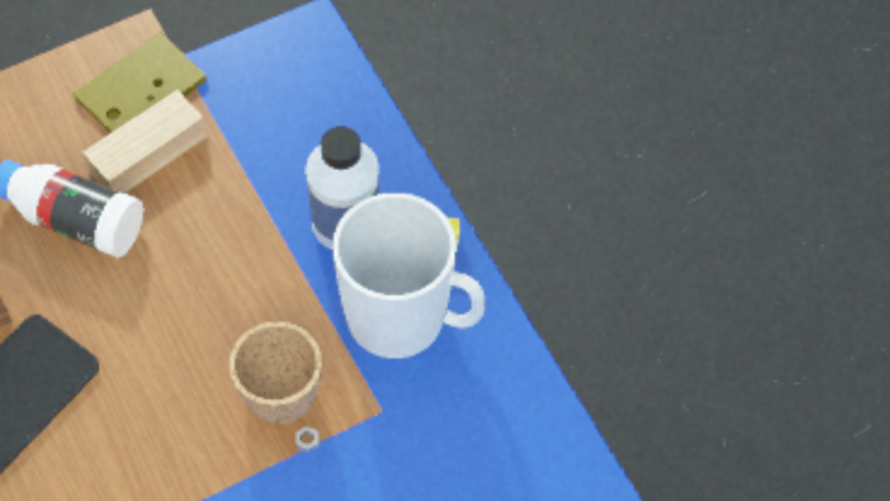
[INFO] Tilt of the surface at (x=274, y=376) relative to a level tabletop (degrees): 1 deg
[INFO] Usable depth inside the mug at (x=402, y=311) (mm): 105 millimetres
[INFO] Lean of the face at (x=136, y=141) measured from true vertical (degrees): 89 deg
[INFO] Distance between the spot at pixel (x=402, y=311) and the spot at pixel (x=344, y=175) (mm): 118 millimetres
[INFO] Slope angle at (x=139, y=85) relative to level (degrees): 2 deg
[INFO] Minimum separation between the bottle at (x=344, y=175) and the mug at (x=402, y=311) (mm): 22 millimetres
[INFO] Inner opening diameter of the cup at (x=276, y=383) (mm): 59 millimetres
